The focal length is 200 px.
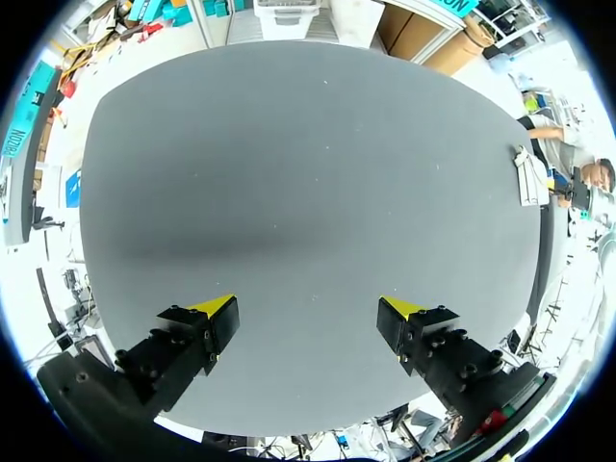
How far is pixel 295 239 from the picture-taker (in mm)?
225

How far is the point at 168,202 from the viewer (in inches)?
7.87

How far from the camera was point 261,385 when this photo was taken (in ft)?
0.766

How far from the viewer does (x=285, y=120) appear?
213mm

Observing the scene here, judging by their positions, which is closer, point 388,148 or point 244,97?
point 244,97

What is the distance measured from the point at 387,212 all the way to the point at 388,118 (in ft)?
0.422

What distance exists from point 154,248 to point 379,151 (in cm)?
30.7

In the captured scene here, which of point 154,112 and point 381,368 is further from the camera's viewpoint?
point 381,368

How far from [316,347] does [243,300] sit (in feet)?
0.378

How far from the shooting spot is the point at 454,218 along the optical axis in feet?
0.845

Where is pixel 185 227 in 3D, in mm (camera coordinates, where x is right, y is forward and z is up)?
(-141, 205, 2)

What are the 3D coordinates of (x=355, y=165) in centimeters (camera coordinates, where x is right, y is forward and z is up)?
(5.7, 22.9, 7.6)

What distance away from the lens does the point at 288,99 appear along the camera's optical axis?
0.693ft

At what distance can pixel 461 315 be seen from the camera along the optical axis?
0.917 ft

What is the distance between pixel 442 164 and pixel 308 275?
0.253 m

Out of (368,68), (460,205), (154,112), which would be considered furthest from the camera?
(460,205)

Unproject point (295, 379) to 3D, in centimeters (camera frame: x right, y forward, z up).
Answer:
(-1.8, 24.0, -22.1)

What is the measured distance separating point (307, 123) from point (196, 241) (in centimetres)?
18.7

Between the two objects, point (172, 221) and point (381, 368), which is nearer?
point (172, 221)

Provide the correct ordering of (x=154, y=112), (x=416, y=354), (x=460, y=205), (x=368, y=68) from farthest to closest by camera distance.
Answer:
1. (x=460, y=205)
2. (x=368, y=68)
3. (x=154, y=112)
4. (x=416, y=354)

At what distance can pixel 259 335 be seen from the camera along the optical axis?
22.7cm

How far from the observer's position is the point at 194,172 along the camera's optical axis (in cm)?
20.2

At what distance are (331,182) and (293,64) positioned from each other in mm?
174
